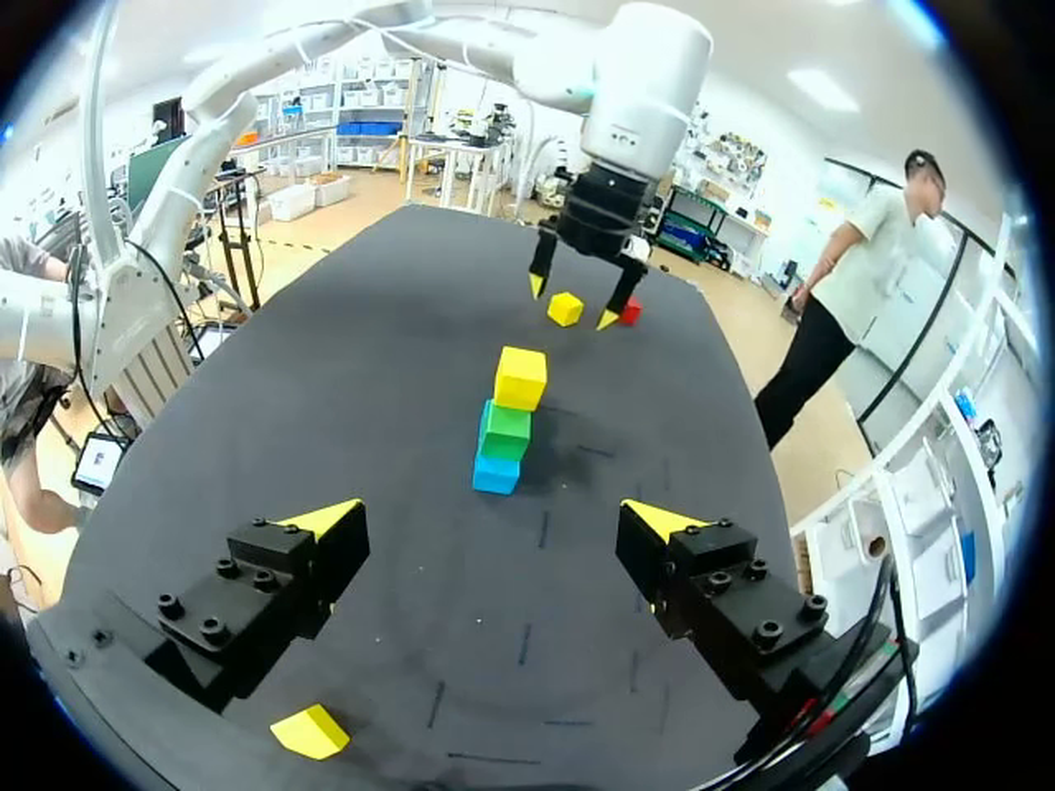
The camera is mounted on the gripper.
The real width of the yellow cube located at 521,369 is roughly 3cm.
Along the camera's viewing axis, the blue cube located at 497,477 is 25cm out.
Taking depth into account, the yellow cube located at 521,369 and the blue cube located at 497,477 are 8cm apart.
